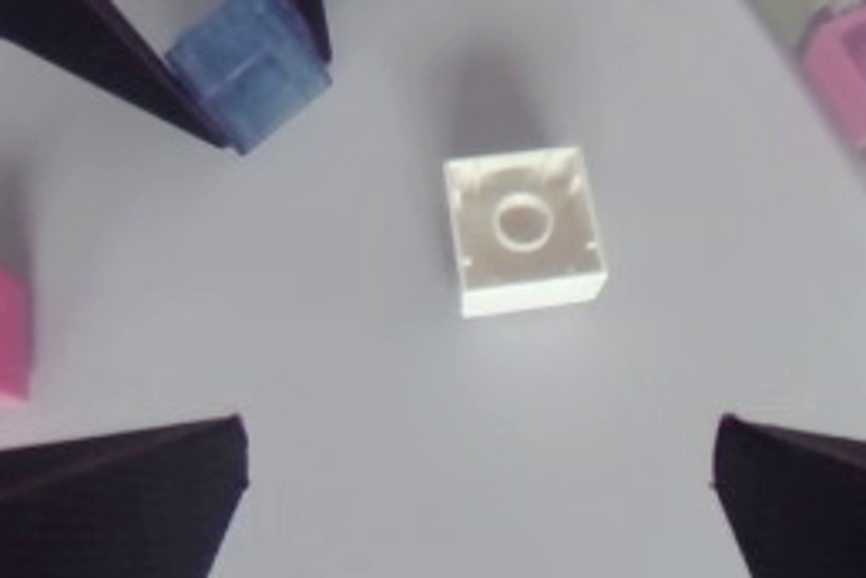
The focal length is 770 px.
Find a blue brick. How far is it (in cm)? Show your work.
Location: (246, 72)
Edge pixels: (202, 102), (305, 20)
Span in the image = sqrt((305 - 202)**2 + (102 - 20)**2) = 132 px
True span ~ 3.1 cm
Depth = focal length * true span / span in the image = 770 * 3.1 / 132 = 18.1 cm
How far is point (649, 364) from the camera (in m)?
0.178
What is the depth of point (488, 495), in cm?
16.6
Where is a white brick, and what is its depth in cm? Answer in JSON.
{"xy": [528, 226], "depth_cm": 16.7}
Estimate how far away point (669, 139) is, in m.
0.199
